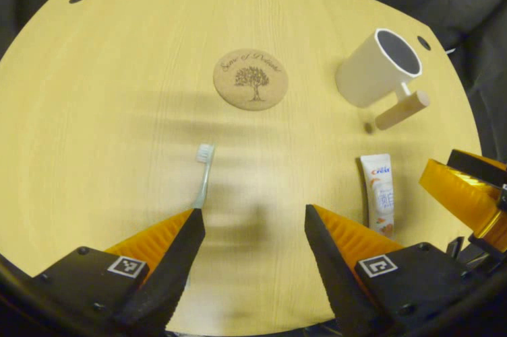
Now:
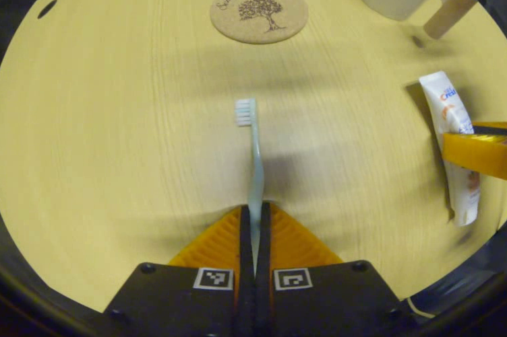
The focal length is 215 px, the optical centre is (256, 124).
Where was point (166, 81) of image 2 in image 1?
[165, 116]
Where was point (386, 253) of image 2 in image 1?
[294, 282]
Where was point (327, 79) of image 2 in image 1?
[281, 146]
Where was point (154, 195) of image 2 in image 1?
[132, 198]
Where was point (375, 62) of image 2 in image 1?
[324, 140]
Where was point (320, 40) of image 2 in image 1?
[287, 115]
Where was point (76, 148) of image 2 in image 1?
[75, 142]
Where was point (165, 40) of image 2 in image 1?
[174, 81]
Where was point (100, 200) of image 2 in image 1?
[84, 190]
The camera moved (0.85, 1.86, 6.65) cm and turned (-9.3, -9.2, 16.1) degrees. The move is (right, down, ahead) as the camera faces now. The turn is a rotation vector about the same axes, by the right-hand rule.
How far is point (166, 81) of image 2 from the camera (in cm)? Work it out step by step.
Match in image 1: (165, 116)
Lens distortion: too large to triangulate
Estimated depth ≈ 17.0 cm
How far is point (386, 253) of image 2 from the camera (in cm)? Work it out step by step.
Match in image 1: (294, 282)
Lens distortion: too large to triangulate
Estimated depth ≈ 14.0 cm
